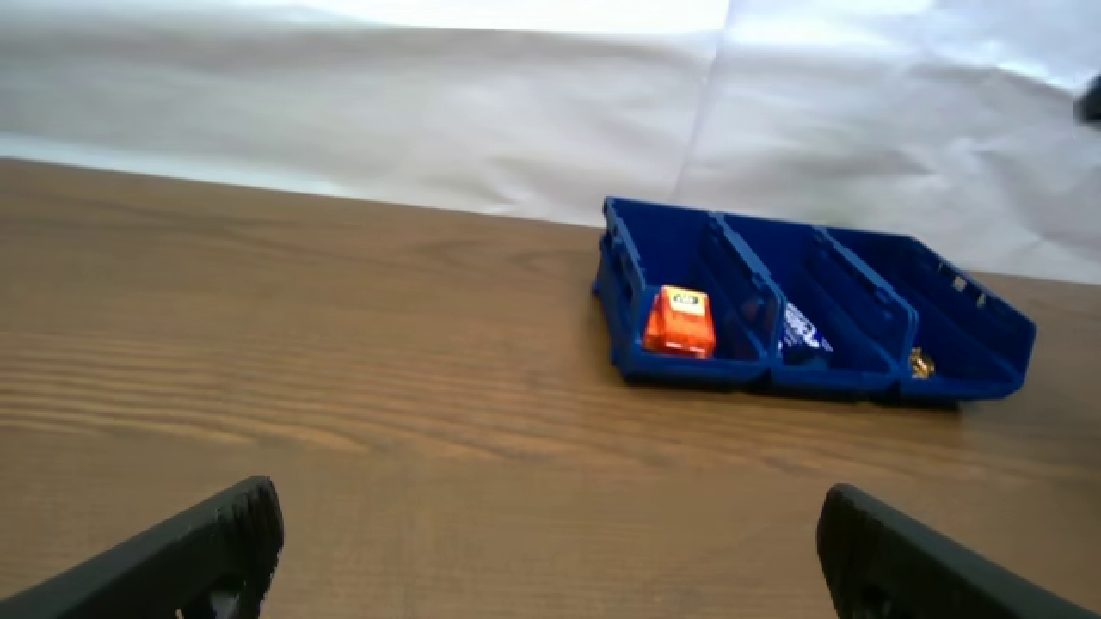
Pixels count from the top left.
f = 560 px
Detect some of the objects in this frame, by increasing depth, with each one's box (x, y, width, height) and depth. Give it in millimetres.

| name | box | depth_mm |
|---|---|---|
| orange snack package | [643, 285, 73, 73] | 391 |
| blue plastic bin | [721, 215, 194, 182] | 409 |
| blue plastic bin | [831, 229, 205, 172] | 413 |
| dark blue snack package | [778, 303, 55, 65] | 416 |
| gold wrapped candy | [910, 347, 26, 31] | 433 |
| blue plastic bin | [594, 198, 185, 189] | 484 |

